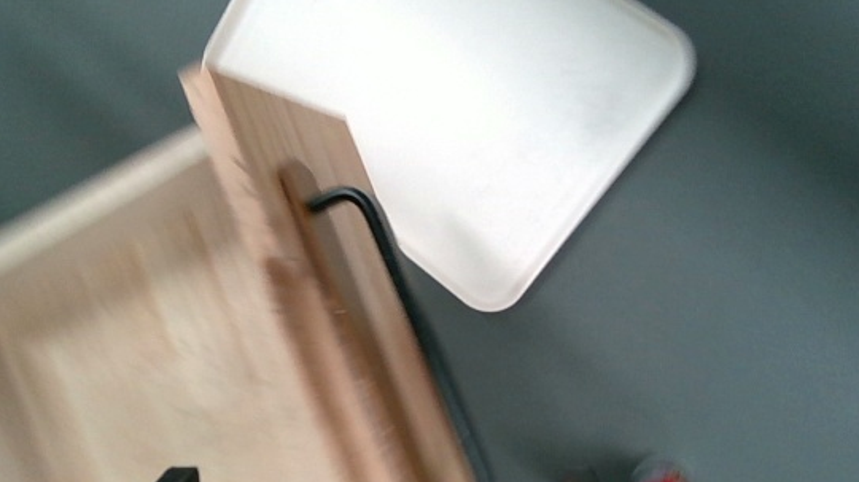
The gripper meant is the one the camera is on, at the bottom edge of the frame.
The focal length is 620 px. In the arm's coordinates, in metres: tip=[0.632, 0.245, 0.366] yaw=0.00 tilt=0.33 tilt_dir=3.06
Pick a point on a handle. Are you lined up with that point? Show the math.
Handle: at (422, 347)
Going straight down, the gripper lands at: (554, 283)
Offset right in the picture: about -0.029 m
Offset up in the picture: about 0.004 m
Picture right, in the arm's axes = (cos(yaw), sin(yaw)) = (cos(0.00), sin(0.00)) = (1.000, 0.000)
Picture up, in the arm's axes = (-sin(yaw), cos(yaw)) = (0.000, 1.000)
Move = offset right * picture right + offset up * picture up = -0.029 * (1.000, 0.000) + 0.004 * (0.000, 1.000) = (-0.029, 0.004) m
Target = tip + move = (0.632, 0.245) + (-0.029, 0.004) = (0.603, 0.249) m
Distance to move = sqrt((-0.029)^2 + 0.004^2) = 0.029 m
Lined up (within 0.02 m)? 0.029 >= 0.02, so no
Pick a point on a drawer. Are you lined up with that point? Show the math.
Drawer: at (136, 363)
Going straight down, the gripper lands at: (554, 283)
Offset right in the picture: about -0.217 m
Offset up in the picture: about -0.022 m
Picture right, in the arm's axes = (cos(yaw), sin(yaw)) = (cos(0.00), sin(0.00)) = (1.000, 0.000)
Picture up, in the arm's axes = (-sin(yaw), cos(yaw)) = (0.000, 1.000)
Move = offset right * picture right + offset up * picture up = -0.217 * (1.000, 0.000) + (-0.022) * (0.000, 1.000) = (-0.217, -0.022) m
Target = tip + move = (0.632, 0.245) + (-0.217, -0.022) = (0.415, 0.223) m
Distance to move = sqrt((-0.217)^2 + (-0.022)^2) = 0.218 m
Lined up (within 0.02 m)? 0.218 >= 0.02, so no
